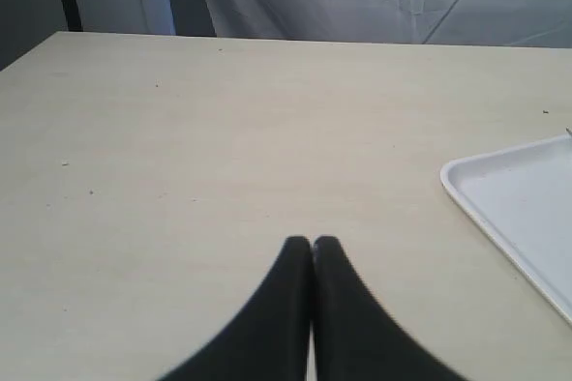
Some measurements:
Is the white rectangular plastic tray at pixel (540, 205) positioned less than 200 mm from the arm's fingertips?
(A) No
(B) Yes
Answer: (A)
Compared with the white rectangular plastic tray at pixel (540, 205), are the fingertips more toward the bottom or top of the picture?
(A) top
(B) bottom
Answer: (B)
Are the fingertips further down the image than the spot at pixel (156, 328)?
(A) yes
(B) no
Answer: (B)
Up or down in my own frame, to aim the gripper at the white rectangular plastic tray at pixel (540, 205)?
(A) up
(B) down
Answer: (B)
